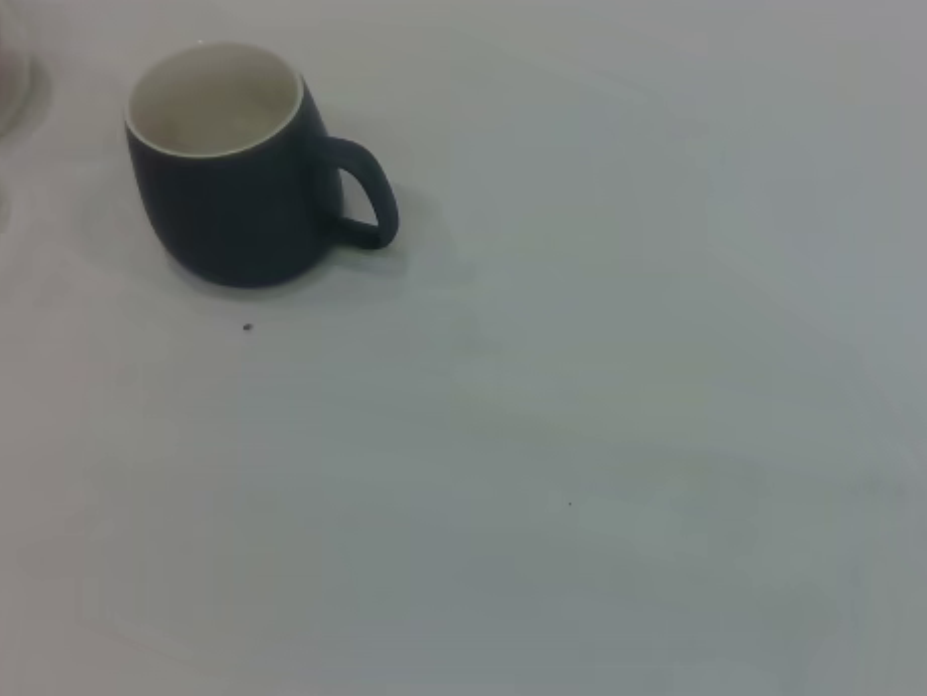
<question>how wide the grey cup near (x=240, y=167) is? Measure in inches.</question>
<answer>3.6 inches.</answer>
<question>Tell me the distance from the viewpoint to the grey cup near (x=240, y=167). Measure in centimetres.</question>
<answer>53.8 centimetres.</answer>
